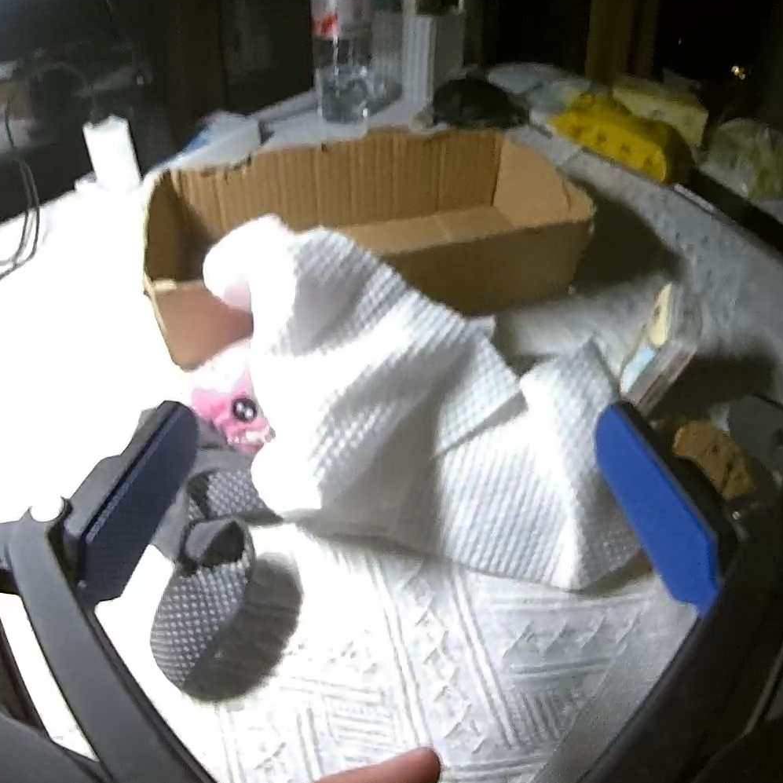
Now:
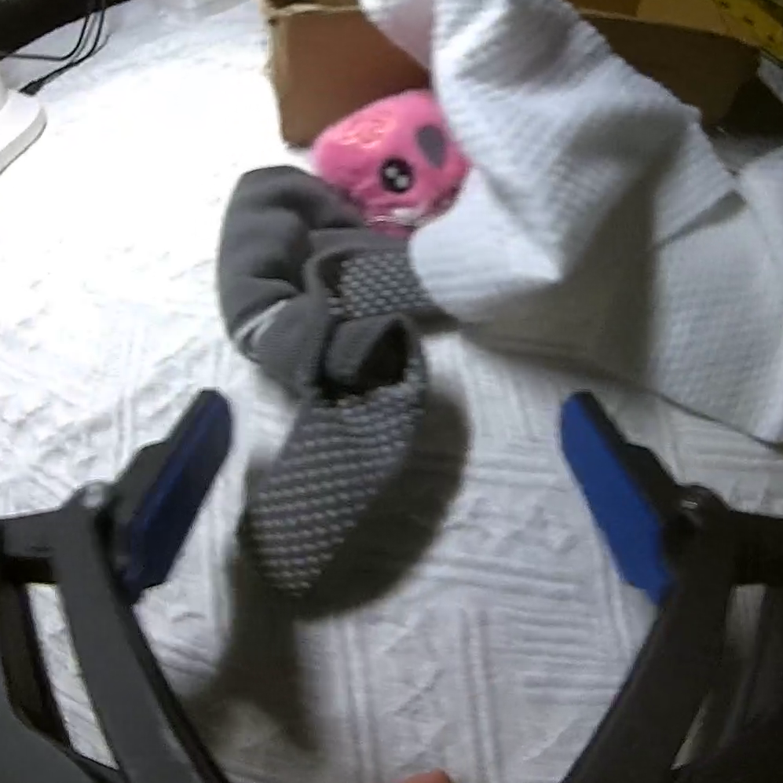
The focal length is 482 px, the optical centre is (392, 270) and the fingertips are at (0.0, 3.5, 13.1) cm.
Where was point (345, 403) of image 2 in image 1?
[201, 573]
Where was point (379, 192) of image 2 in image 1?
[233, 422]
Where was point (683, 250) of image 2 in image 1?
[464, 453]
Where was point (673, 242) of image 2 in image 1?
[455, 448]
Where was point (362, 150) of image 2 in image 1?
[218, 393]
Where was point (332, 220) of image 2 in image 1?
[202, 443]
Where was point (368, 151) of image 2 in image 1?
[223, 394]
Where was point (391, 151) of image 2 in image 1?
[239, 393]
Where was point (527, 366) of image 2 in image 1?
[345, 545]
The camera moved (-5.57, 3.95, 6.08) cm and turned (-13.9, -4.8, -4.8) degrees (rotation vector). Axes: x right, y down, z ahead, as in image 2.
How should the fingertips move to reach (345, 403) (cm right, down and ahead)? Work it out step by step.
Same point in image 1: (201, 573)
Lens distortion: too large to triangulate
Depth ≈ 11.2 cm
Right of the camera = (x - centre x) · depth / focal length = (345 - 392) · 11.2 / 482 = -1.1 cm
Down from the camera = (y - centre y) · depth / focal length = (403 - 270) · 11.2 / 482 = 3.1 cm
Offset = (right, down, depth) - fingertips = (-1.1, 3.1, 11.2) - (0.0, 3.5, 13.1) = (-1.1, -0.4, -1.9) cm
Between the fingers? yes
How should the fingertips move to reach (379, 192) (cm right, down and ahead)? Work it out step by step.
Same point in image 1: (233, 422)
Lens distortion: too large to triangulate
Depth ≈ 16.5 cm
Right of the camera = (x - centre x) · depth / focal length = (379 - 392) · 16.5 / 482 = -0.4 cm
Down from the camera = (y - centre y) · depth / focal length = (192 - 270) · 16.5 / 482 = -2.7 cm
Offset = (right, down, depth) - fingertips = (-0.4, -2.7, 16.5) - (0.0, 3.5, 13.1) = (-0.4, -6.2, 3.4) cm
Between the fingers? no
